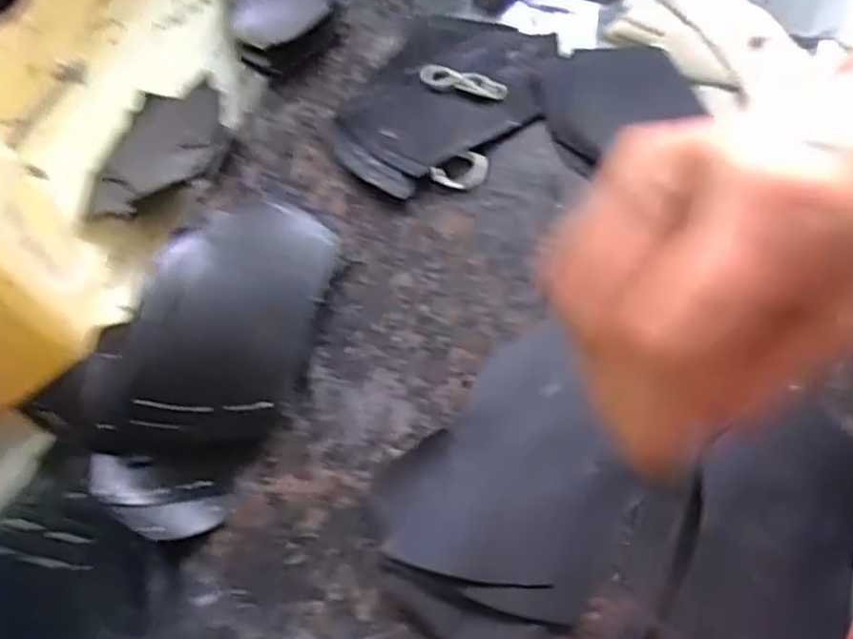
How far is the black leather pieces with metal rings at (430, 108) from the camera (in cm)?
39.9
